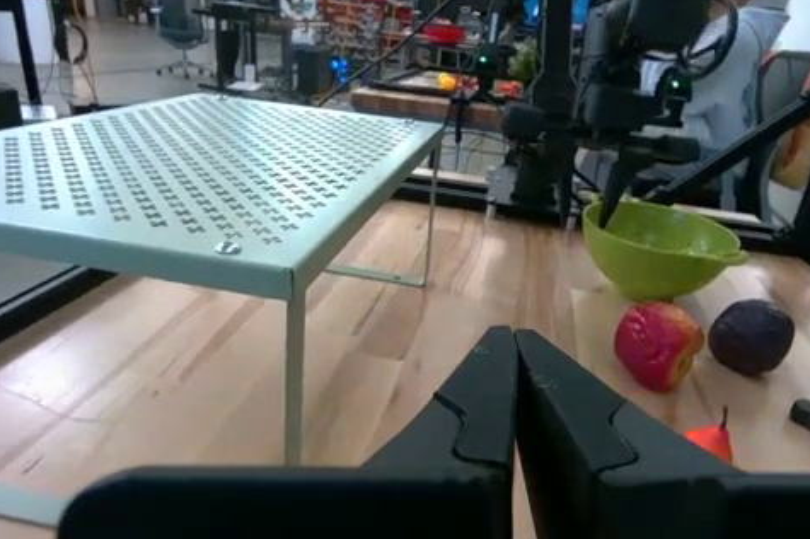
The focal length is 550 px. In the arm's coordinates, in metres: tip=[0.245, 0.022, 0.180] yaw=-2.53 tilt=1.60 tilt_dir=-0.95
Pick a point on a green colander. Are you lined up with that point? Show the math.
Green colander: pixel (650, 270)
Going straight down, the gripper lands: below the image
Offset right in the image: about 0.168 m
Offset up in the image: about 0.372 m
Image right, in the arm's axes = (cos(yaw), sin(yaw)) = (cos(-2.53), sin(-2.53)) = (-0.819, -0.574)
Image up, in the arm's axes = (-sin(yaw), cos(yaw)) = (0.574, -0.819)
Move = offset right * image right + offset up * image up = 0.168 * (-0.819, -0.574) + 0.372 * (0.574, -0.819) = (0.076, -0.401) m
Target = tip + move = (0.245, 0.022) + (0.076, -0.401) = (0.321, -0.379) m
Distance to move = sqrt(0.076^2 + (-0.401)^2) = 0.408 m
Lined up (within 0.02 m)? 0.408 >= 0.02, so no
